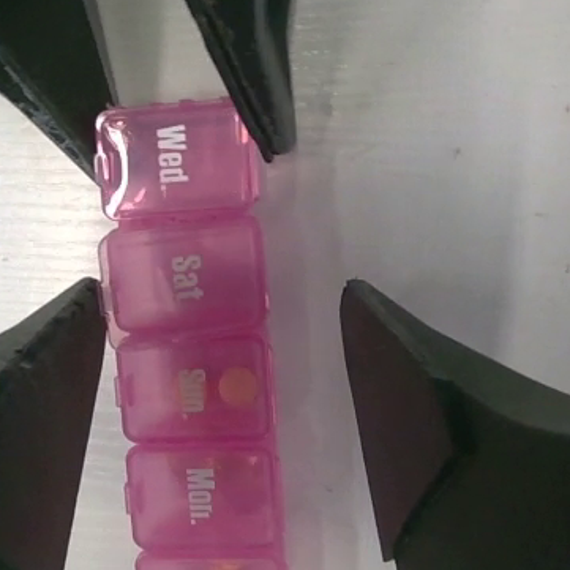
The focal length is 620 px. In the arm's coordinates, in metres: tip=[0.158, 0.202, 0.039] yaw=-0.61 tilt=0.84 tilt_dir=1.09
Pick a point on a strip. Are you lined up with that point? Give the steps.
Strip: pixel (185, 359)
Going straight down, the gripper lands at: (225, 293)
Gap right in the image ≈ -0.010 m
Gap up in the image ≈ -0.017 m
Image right, in the arm's axes = (cos(yaw), sin(yaw)) = (cos(-0.61), sin(-0.61)) = (0.820, -0.573)
Image up, in the arm's axes = (-sin(yaw), cos(yaw)) = (0.573, 0.820)
Move = gap right × image right + gap up × image up = -0.010 × (0.820, -0.573) + (-0.017) × (0.573, 0.820) = (-0.018, -0.008) m
Target = tip + move = (0.158, 0.202) + (-0.018, -0.008) = (0.140, 0.194) m
Length of the move = √((-0.018)² + (-0.008)²) = 0.01970 m
Lined up (within 0.02 m)? 0.01970 < 0.02, so yes
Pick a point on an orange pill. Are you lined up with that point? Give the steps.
Orange pill: pixel (237, 386)
Going straight down, the gripper lands at: (225, 293)
Gap right in the image ≈ 0.003 m
Gap up in the image ≈ -0.024 m
Image right, in the arm's axes = (cos(yaw), sin(yaw)) = (cos(-0.61), sin(-0.61)) = (0.820, -0.573)
Image up, in the arm's axes = (-sin(yaw), cos(yaw)) = (0.573, 0.820)
Move = gap right × image right + gap up × image up = 0.003 × (0.820, -0.573) + (-0.024) × (0.573, 0.820) = (-0.011, -0.021) m
Target = tip + move = (0.158, 0.202) + (-0.011, -0.021) = (0.147, 0.181) m
Length of the move = √((-0.011)² + (-0.021)²) = 0.024 m
Lined up (within 0.02 m)? 0.024 ≥ 0.02, so no
